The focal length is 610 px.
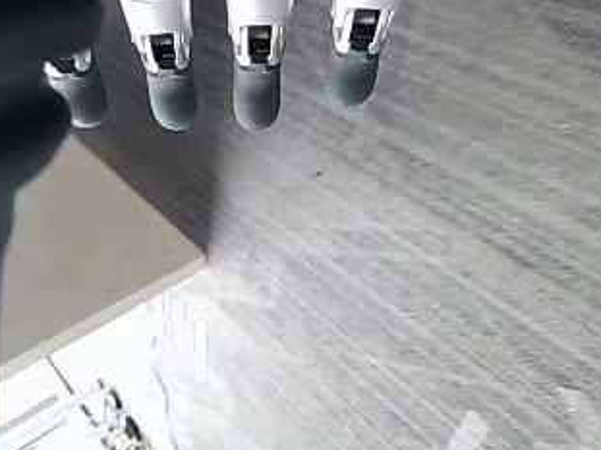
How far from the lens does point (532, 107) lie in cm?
76.1

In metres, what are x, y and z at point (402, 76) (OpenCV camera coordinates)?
(0.144, -0.212, 0.882)

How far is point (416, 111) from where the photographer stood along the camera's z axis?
89.0 centimetres

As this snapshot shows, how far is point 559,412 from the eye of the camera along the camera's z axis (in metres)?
0.932

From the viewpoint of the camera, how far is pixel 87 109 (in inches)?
7.06

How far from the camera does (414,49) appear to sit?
846mm

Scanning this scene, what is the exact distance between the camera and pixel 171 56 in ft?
0.581

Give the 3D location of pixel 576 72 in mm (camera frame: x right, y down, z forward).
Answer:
(300, -169, 706)

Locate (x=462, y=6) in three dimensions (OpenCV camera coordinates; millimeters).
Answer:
(198, -270, 767)

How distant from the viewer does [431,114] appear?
0.871 m

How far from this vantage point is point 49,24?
6.1cm

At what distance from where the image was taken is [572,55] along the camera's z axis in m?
0.700
